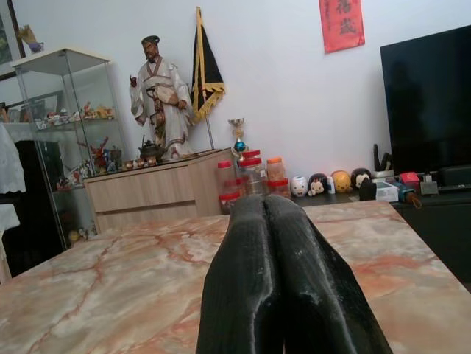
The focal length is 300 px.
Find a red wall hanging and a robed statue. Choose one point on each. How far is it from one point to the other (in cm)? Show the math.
Red wall hanging: pixel (341, 23), depth ≈ 150.7 cm
Robed statue: pixel (163, 96), depth ≈ 153.4 cm
Offset across the image ≈ 97.2 cm
Depth offset = 153.4 − 150.7 = 2.7 cm
Distance = √(offset across the image² + depth offset²) = √(97.2² + 2.7²) = 97.2 cm
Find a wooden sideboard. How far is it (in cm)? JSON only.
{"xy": [154, 192], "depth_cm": 130.1}
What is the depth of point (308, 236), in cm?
7.1
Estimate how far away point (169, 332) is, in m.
0.381
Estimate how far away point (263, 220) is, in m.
0.078
